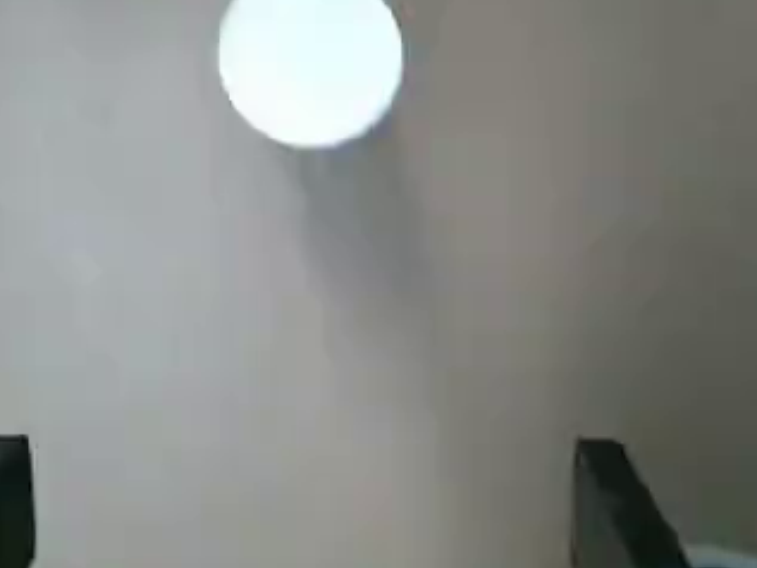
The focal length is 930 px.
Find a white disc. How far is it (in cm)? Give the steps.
Pixel: (309, 51)
Edge pixels: (229, 3), (390, 105)
Size in pixels = √((390 − 229)² + (105 − 3)²) = 191 px
Actual size ≈ 6.2 cm
Depth = focal length × actual size / size in pixels = 930 × 6.2 / 191 = 30.2 cm
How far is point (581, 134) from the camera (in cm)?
50.4
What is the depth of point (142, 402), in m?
0.515
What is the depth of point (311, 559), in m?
0.551
